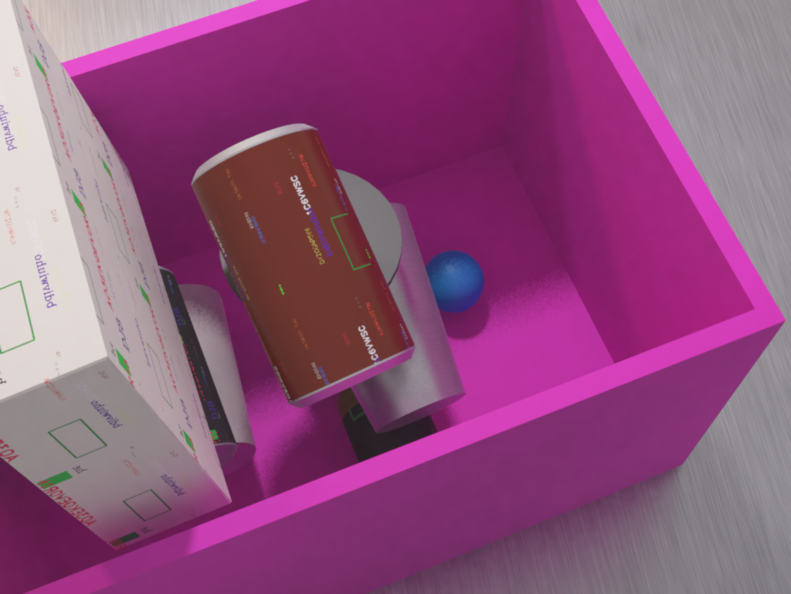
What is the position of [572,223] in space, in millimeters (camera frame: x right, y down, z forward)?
(110, -45, 759)

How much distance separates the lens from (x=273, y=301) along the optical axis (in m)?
0.553

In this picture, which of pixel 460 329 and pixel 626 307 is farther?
pixel 460 329

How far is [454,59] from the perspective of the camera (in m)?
0.728

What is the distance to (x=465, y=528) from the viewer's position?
2.196 ft

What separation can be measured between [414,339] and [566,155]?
0.154 metres

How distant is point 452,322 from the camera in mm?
788

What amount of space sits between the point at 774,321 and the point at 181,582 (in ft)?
0.953

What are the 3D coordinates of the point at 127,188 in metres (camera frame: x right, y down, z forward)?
(-0.139, -0.056, 0.629)

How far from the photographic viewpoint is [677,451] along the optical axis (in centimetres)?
71.0

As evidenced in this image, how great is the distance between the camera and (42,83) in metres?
0.512

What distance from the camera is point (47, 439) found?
0.454 m

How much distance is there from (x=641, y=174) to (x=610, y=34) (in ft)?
0.238

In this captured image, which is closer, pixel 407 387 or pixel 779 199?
pixel 407 387

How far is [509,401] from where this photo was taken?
76.5 centimetres

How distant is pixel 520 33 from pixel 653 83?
0.589 feet

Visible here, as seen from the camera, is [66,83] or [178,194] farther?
[178,194]
